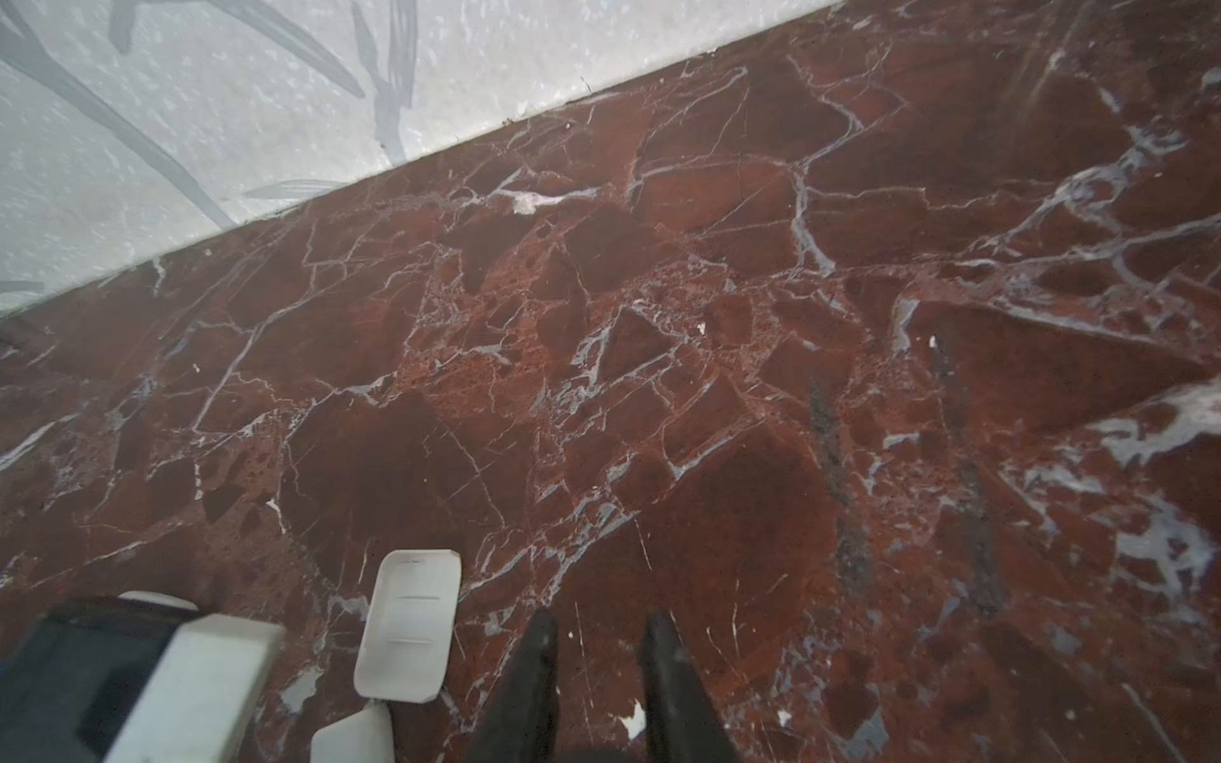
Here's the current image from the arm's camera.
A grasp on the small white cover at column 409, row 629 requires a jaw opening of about 4 centimeters.
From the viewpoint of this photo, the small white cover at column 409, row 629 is 19 centimeters away.
